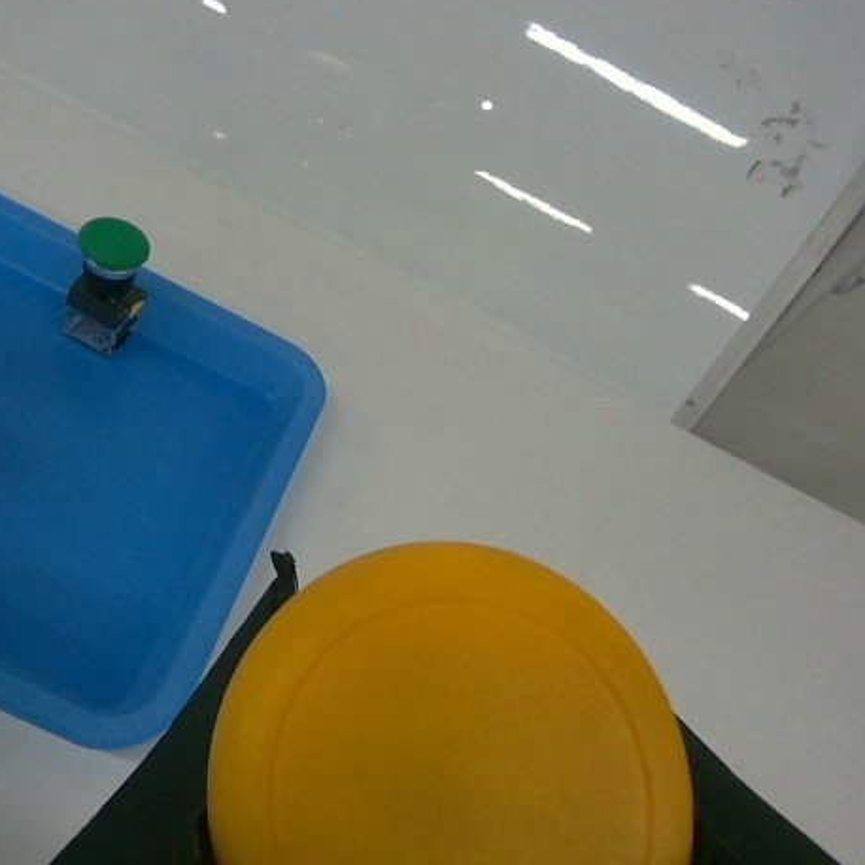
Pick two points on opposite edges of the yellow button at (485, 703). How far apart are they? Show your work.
Real size ≈ 3.9 cm
Opposite edges: (221, 703), (669, 703)
Size in pixels = 669 − 221 = 448 px
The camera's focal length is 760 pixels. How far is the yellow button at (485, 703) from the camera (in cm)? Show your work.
Depth = focal length × real size ÷ size in pixels = 760 × 3.9 ÷ 448 = 6.6 cm
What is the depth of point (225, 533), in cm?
39.8
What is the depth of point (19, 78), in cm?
58.8
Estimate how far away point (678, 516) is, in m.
0.559
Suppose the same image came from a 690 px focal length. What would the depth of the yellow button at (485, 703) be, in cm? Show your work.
Depth = focal length × real size ÷ size in pixels = 690 × 3.9 ÷ 448 = 6.0 cm
